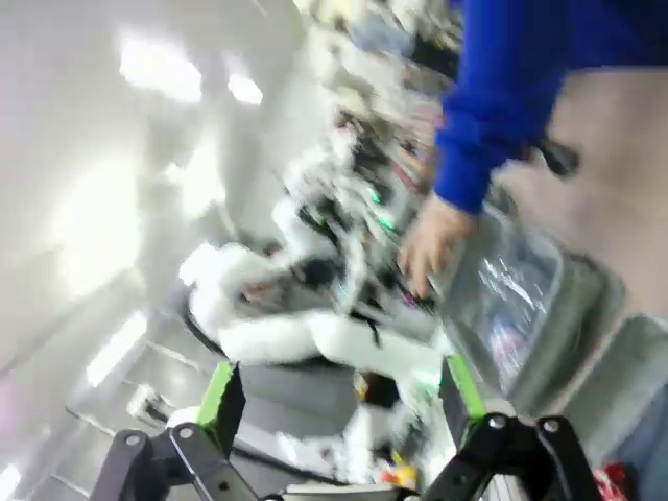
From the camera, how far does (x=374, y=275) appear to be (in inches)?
102.85

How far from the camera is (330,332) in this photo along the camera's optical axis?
0.963 meters

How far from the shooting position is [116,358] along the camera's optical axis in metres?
3.023

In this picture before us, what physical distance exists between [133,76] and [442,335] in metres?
2.408

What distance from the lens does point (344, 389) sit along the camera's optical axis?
3974 mm

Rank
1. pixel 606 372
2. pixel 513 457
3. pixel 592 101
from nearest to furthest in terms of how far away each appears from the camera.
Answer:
pixel 513 457 < pixel 606 372 < pixel 592 101

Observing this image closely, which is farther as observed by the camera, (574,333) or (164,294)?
(164,294)

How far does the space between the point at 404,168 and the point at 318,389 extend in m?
2.503

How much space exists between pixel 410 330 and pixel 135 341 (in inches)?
103.44

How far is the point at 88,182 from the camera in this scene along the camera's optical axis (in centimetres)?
206.4

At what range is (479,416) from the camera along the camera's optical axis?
100 millimetres

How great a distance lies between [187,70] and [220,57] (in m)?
0.571

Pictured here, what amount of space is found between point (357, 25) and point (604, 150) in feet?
13.198

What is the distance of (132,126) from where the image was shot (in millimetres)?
2289

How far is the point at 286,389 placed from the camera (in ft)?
12.123

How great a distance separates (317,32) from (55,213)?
4.227m

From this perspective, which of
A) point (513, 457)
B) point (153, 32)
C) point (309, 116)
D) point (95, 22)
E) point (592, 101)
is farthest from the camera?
point (309, 116)

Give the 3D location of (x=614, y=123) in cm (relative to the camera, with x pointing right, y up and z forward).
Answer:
(43.2, 20.8, 44.0)

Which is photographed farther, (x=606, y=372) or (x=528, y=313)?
(x=528, y=313)

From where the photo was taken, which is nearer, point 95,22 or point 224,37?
point 95,22

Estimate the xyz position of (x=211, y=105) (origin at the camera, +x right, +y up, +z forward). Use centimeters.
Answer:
(-117.7, 145.2, 326.4)

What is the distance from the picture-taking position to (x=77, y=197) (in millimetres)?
2010

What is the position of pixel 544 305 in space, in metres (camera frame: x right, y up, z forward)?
(0.312, -0.070, 0.498)
